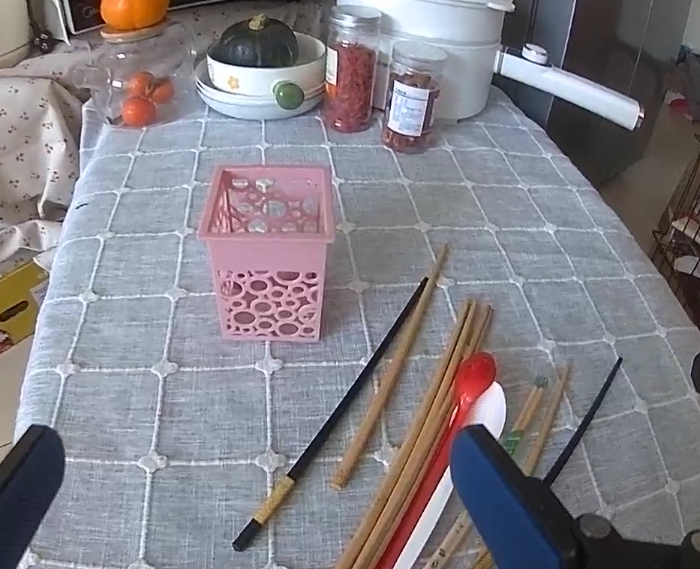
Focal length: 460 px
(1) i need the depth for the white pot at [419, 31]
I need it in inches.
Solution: around 18.1 in
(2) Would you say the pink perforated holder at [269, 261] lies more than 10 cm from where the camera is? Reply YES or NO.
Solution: YES
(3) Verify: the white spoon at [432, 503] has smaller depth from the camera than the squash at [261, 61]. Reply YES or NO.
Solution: YES
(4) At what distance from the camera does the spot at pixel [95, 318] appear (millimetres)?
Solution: around 311 mm
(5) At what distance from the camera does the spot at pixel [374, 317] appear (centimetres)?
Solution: around 34.5 cm
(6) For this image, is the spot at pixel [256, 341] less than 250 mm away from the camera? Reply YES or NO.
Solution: NO
